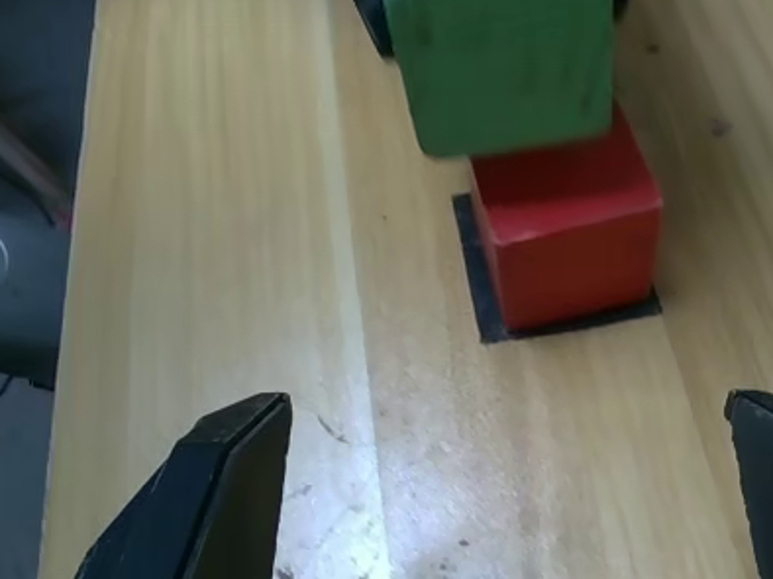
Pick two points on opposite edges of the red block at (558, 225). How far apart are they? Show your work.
Real span ≈ 4.2 cm
Endpoints: (485, 247), (660, 197)
Span in the image = √((660 - 485)² + (247 - 197)²) = 182 px
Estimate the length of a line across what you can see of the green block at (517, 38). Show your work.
Real span ≈ 4.2 cm
Endpoints: (393, 38), (613, 38)
Span in the image = 613 - 393 = 220 px
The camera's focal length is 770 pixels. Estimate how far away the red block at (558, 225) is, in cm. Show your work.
Depth = focal length · real span / span in the image = 770 · 4.2 / 182 = 17.8 cm
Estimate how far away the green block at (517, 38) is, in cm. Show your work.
Depth = focal length · real span / span in the image = 770 · 4.2 / 220 = 14.7 cm
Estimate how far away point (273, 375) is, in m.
0.211
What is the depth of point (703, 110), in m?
0.237
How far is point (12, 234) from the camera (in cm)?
45.8
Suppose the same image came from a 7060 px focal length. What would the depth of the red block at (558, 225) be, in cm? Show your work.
Depth = focal length · real span / span in the image = 7060 · 4.2 / 182 = 162.9 cm
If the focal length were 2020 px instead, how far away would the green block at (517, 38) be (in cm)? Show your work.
Depth = focal length · real span / span in the image = 2020 · 4.2 / 220 = 38.6 cm
